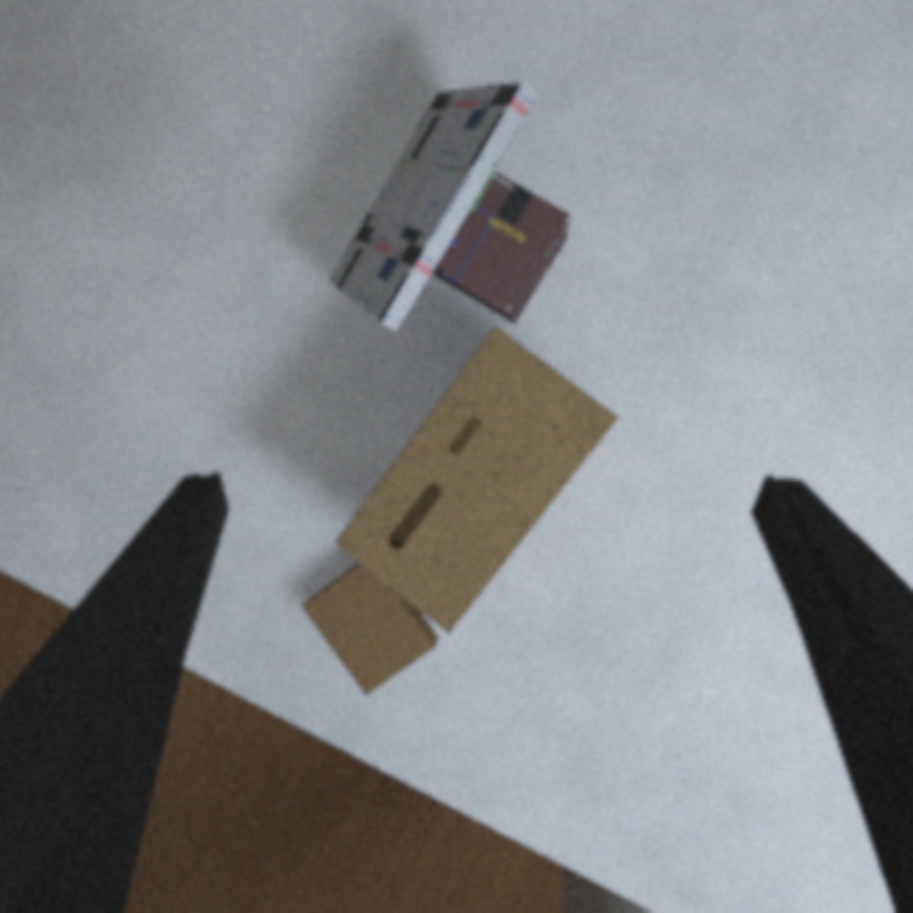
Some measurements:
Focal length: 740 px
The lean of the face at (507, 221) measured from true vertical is 90°.
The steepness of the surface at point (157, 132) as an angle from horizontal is 0°.
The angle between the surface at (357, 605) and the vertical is 90°.
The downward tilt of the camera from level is 81°.
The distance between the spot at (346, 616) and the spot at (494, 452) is 13 centimetres.
